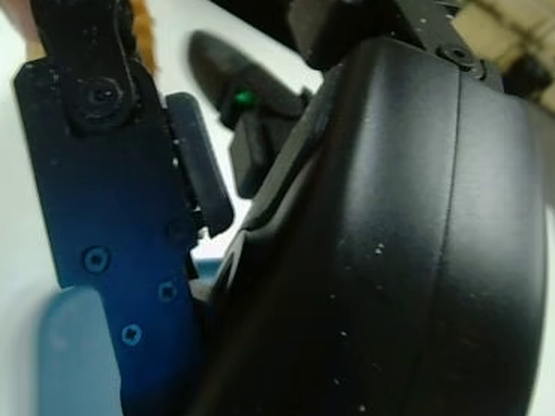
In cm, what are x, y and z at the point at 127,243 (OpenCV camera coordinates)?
(-2.4, 0.6, 7.2)

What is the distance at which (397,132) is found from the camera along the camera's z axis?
73mm

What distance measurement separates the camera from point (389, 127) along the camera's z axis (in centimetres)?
7.3

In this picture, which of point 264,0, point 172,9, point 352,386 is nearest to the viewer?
point 352,386

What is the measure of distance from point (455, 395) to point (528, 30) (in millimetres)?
3335

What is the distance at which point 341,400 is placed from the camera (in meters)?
0.06

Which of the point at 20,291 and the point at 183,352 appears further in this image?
the point at 20,291

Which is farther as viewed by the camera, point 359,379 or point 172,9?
point 172,9

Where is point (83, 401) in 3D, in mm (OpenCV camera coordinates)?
(-96, 95, 227)

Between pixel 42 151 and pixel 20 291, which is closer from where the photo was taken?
pixel 42 151

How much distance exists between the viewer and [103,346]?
243 millimetres

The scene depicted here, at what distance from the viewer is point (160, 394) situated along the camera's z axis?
2.96 inches

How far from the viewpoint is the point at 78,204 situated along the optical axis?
70 mm

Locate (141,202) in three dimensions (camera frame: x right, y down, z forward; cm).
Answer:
(-2.2, -0.1, 7.2)

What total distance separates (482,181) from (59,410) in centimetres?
22.2

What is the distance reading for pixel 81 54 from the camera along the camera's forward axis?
2.66 inches

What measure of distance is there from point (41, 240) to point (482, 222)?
0.779 ft

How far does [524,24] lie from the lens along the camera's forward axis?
9.169 ft

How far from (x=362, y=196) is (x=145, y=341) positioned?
41 millimetres

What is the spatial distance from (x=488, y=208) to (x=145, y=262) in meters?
0.05

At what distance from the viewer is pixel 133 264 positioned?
72 millimetres

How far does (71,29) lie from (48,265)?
206 mm

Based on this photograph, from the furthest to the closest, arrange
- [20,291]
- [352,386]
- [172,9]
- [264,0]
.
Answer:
[264,0] → [172,9] → [20,291] → [352,386]
